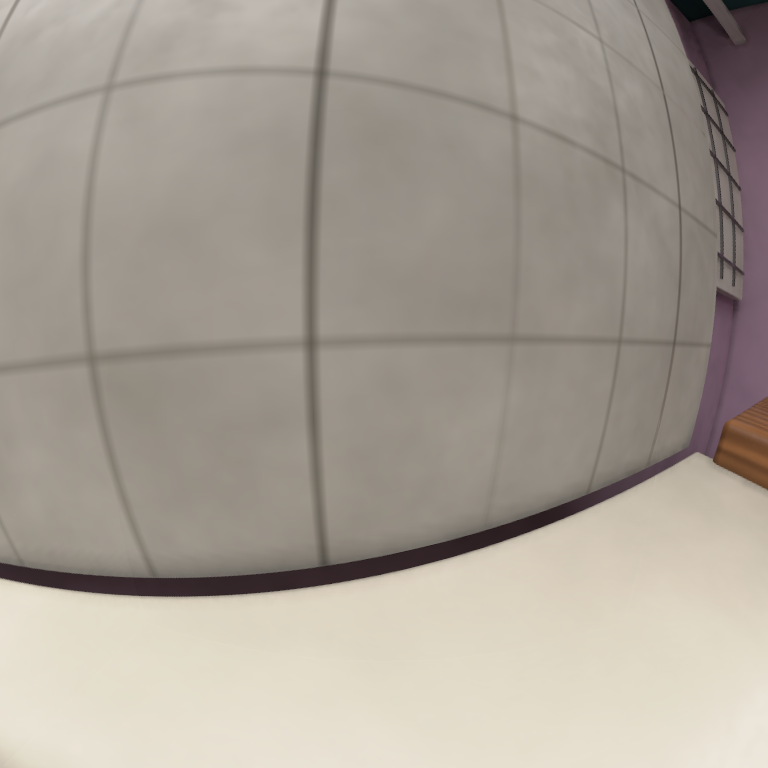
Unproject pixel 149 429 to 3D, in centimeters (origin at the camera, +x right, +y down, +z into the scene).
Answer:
(-18.1, 3.5, 22.9)

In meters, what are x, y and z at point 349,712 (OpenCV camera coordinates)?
(-0.023, 0.221, 0.163)

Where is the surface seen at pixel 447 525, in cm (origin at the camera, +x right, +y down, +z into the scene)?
(6.7, 14.9, 34.6)

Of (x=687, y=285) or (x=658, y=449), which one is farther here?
(x=658, y=449)

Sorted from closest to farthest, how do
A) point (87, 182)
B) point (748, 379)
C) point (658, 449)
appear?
point (87, 182), point (658, 449), point (748, 379)

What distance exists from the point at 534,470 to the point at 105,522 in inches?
17.52

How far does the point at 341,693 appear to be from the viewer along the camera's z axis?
178 millimetres

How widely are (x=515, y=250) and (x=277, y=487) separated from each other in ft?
0.963

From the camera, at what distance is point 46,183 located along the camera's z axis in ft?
0.486

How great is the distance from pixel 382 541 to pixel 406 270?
0.252m

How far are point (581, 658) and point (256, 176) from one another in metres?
0.441

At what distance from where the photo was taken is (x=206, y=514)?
0.260 m

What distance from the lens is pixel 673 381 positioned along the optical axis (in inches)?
17.53

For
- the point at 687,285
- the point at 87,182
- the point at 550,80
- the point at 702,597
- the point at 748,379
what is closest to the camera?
the point at 87,182

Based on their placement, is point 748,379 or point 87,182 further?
point 748,379

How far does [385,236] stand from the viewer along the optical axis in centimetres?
25.0

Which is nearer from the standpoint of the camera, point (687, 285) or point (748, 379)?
point (687, 285)

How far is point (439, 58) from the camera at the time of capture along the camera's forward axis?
21.7cm

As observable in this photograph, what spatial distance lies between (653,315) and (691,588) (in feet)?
1.157

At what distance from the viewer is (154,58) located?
0.147m

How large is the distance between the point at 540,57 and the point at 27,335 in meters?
0.559

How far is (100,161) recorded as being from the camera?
0.533ft

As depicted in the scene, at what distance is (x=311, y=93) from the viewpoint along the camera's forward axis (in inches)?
7.88
